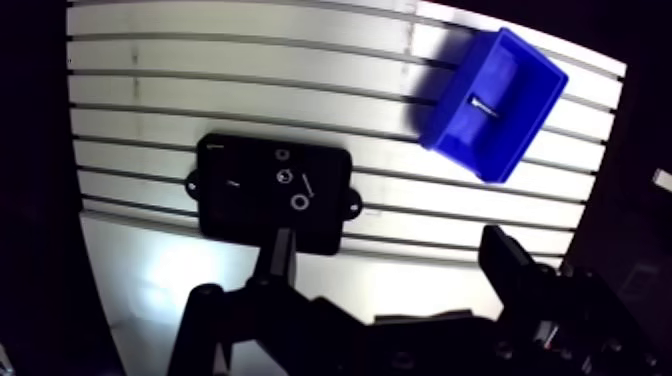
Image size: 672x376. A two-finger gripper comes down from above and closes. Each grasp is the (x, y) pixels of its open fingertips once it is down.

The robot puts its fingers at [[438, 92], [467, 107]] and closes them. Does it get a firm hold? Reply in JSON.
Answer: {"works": true}

